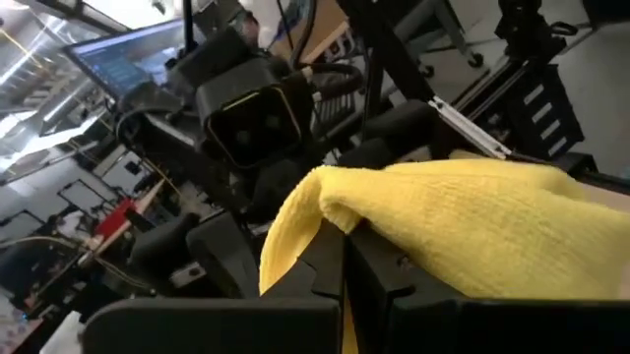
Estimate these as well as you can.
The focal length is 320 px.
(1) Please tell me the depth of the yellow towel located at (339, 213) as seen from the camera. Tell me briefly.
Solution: 0.3 feet.
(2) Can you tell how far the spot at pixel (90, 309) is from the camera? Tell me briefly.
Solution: I'd say 11.7 feet.
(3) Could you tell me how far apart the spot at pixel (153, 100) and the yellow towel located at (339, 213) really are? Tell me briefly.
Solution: It comes to 1.2 feet.
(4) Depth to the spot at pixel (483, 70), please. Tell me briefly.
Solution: Estimated at 8.2 feet.
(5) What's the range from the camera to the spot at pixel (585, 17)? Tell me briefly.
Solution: Approximately 7.0 feet.
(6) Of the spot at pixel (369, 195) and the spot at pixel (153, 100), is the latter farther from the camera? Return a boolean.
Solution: true
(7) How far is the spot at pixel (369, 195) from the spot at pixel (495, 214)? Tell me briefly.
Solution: I'd say 0.1 feet.
